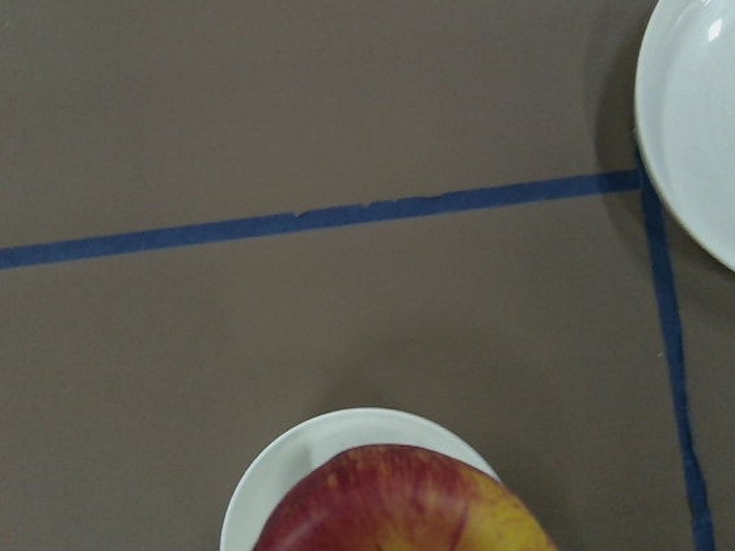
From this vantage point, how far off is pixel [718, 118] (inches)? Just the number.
11.2
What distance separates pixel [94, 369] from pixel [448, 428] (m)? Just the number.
0.171
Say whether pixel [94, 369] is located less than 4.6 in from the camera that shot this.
no
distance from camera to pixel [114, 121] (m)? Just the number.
0.291
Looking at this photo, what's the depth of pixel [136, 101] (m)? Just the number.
0.292
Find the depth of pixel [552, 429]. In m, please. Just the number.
0.285
